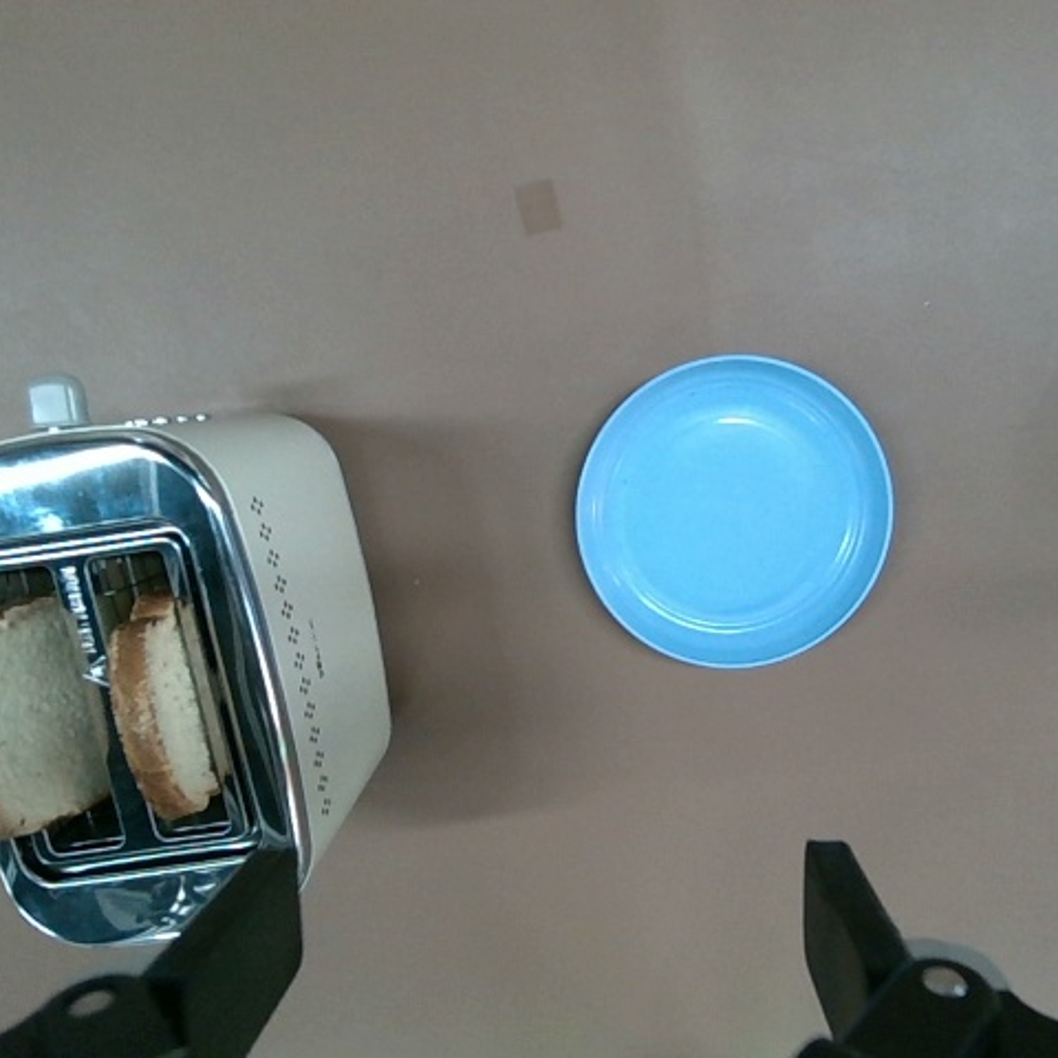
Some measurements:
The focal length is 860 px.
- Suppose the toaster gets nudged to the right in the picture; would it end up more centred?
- Yes
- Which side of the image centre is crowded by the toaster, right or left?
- Left
